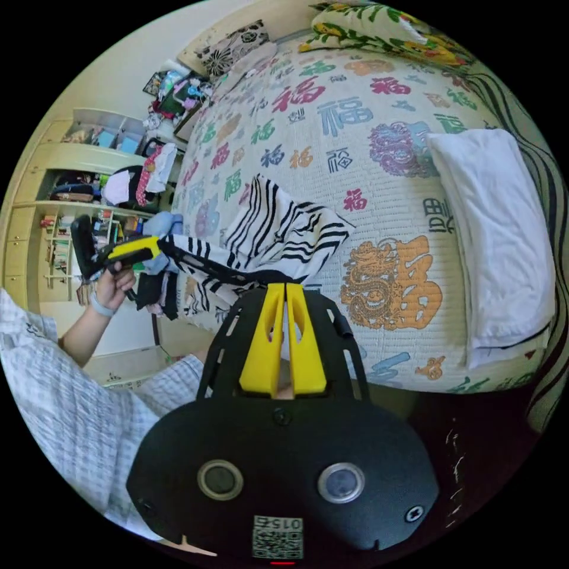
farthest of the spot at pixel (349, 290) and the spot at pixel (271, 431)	the spot at pixel (349, 290)
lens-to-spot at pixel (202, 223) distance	59.7 cm
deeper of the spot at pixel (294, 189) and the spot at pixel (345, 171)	the spot at pixel (294, 189)
